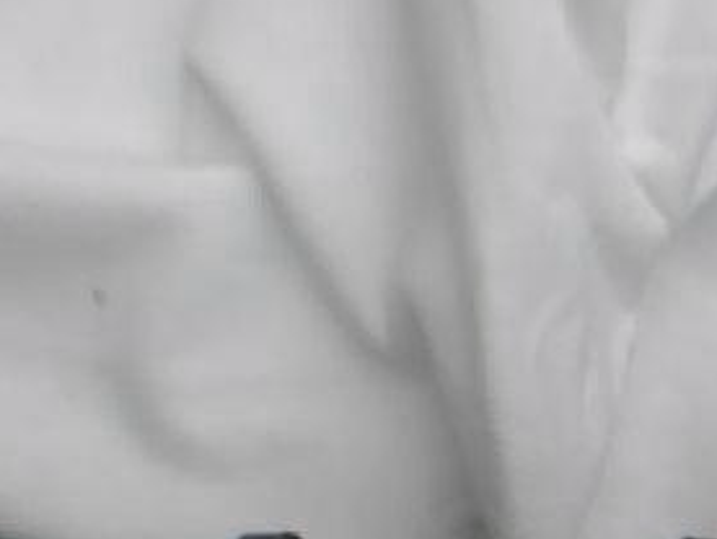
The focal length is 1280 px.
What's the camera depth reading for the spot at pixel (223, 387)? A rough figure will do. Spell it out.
twenty centimetres
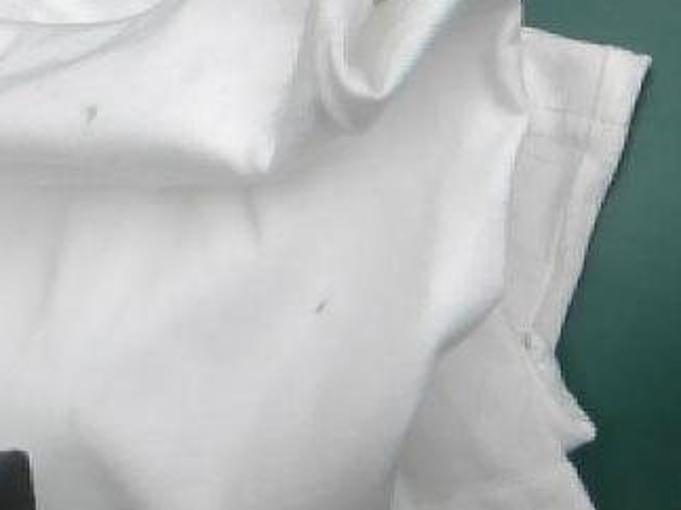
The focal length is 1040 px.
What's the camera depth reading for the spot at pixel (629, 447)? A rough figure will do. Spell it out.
twenty-three centimetres
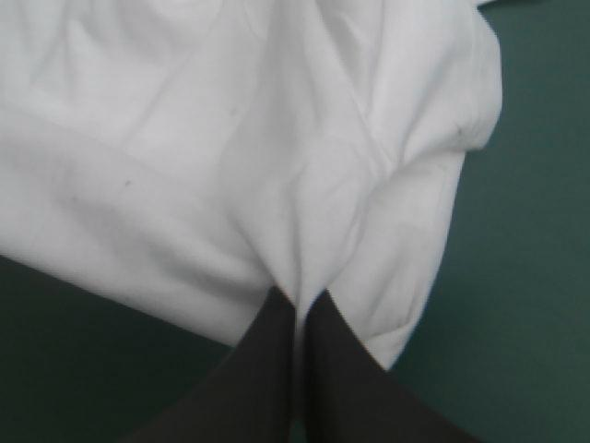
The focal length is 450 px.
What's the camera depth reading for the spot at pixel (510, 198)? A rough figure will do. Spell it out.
twenty centimetres
